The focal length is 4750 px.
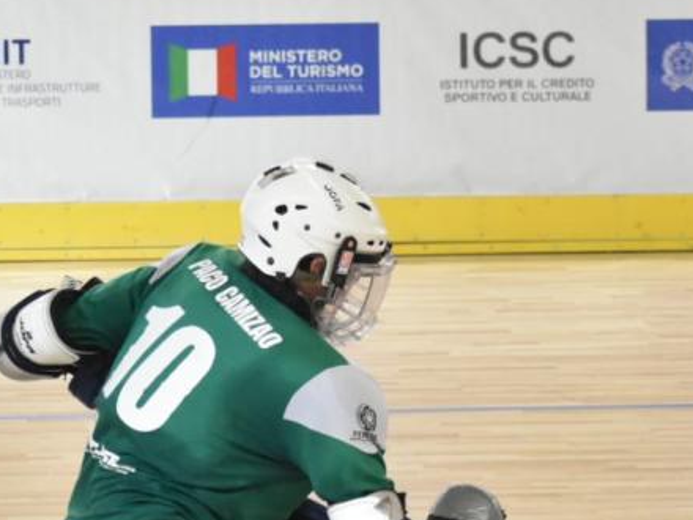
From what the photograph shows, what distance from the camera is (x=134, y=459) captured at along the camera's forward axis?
9028 millimetres

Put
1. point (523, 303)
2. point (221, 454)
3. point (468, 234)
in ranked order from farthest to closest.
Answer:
point (468, 234) > point (523, 303) > point (221, 454)

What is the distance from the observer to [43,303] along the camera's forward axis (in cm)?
973

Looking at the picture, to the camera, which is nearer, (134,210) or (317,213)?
(317,213)

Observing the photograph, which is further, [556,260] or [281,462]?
[556,260]

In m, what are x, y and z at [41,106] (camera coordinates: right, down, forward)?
(-1.72, -0.87, 26.99)

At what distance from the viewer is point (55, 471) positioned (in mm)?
14821

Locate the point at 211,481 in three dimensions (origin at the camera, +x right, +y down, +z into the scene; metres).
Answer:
(-0.25, 0.42, 8.94)

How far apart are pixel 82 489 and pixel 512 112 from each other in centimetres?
1816

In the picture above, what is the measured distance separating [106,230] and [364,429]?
735 inches

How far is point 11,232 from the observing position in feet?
89.2

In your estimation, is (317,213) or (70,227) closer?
(317,213)

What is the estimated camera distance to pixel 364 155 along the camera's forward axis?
1067 inches

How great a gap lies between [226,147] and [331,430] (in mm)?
18486

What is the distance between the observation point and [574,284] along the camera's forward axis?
2490 centimetres

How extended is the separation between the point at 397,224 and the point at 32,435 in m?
11.4

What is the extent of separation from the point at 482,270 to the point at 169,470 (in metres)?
17.4

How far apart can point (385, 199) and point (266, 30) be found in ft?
3.93

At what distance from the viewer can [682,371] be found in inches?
744

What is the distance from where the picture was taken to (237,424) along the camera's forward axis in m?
8.83

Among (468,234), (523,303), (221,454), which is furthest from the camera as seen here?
(468,234)

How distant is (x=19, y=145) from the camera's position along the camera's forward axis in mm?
27006

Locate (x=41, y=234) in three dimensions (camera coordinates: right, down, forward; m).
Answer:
(-1.74, -0.15, 27.20)
